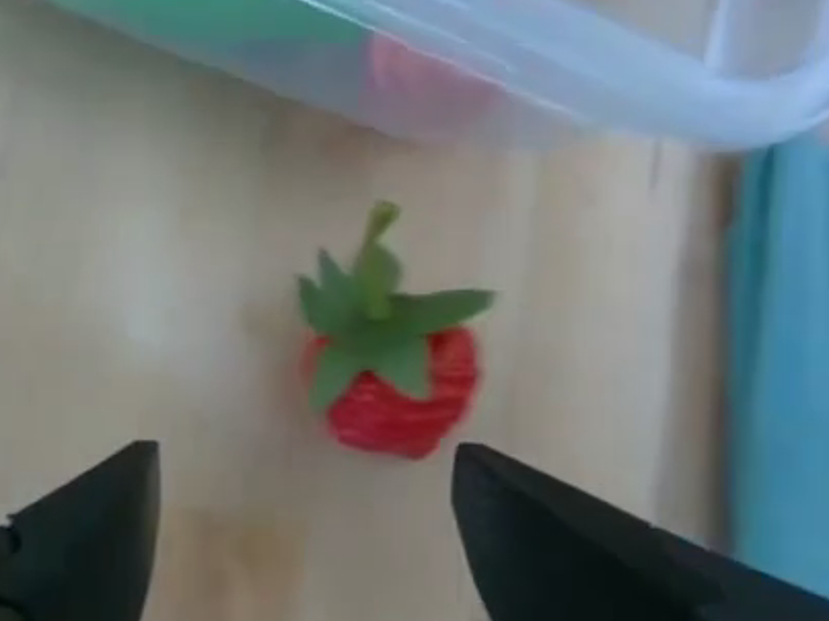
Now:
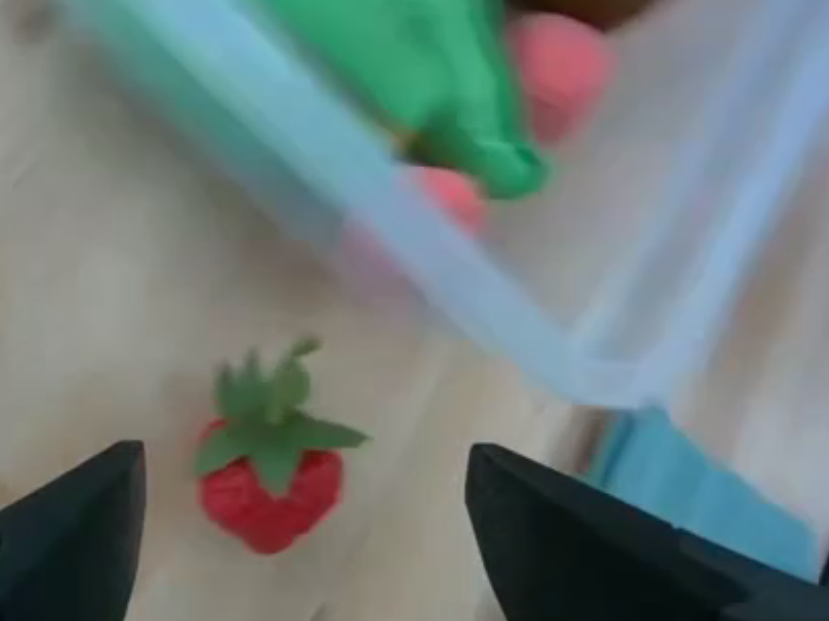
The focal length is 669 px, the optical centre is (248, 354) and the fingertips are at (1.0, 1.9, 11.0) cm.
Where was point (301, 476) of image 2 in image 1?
[435, 363]
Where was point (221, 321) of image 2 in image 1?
[272, 228]
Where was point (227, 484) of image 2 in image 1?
[357, 402]
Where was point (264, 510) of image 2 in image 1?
[404, 415]
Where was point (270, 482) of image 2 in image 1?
[404, 382]
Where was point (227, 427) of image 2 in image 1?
[332, 342]
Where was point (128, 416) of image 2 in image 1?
[218, 369]
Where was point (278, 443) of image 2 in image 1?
[397, 338]
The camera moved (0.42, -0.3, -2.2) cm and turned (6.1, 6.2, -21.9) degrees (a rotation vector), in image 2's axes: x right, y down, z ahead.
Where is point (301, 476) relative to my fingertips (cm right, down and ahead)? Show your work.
Same point in image 1: (435, 363)
Lens distortion: small
Without the rotation = (435, 363) rotated by (-6.1, -6.2, 21.9) degrees = (332, 487)
Parallax in x = 332 - 301 = 31 px
Pixels from centre = 332 - 248 = 84 px
Depth = (focal length * move right - pixels from centre * move ahead) / parallax = (669 * 0.42 - 84 * (-2.2)) / 31 = (280.98 - (-184.8)) / 31 = 465.78 / 31 = 15.0 cm
Right of the camera = (x - centre x) * depth / focal length = (301 - 248) * 15.0 / 669 = 1.2 cm
Down from the camera = (y - centre y) * depth / focal length = (476 - 354) * 15.0 / 669 = 2.7 cm
Offset = (right, down, depth) - fingertips = (1.2, 2.7, 15.0) - (1.0, 1.9, 11.0) = (0.2, 0.8, 4.0) cm
Between the fingers? no
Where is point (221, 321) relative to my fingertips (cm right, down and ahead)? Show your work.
Same point in image 1: (272, 228)
Lens distortion: small, but the parallax is too slight for a reliable depth
Depth by eye ≈ 18.6 cm
Right of the camera = (x - centre x) * depth / focal length = (221 - 248) * 18.6 / 669 = -0.8 cm
Down from the camera = (y - centre y) * depth / focal length = (321 - 354) * 18.6 / 669 = -0.9 cm
Offset = (right, down, depth) - fingertips = (-0.8, -0.9, 18.6) - (1.0, 1.9, 11.0) = (-1.8, -2.8, 7.6) cm
Between the fingers? no
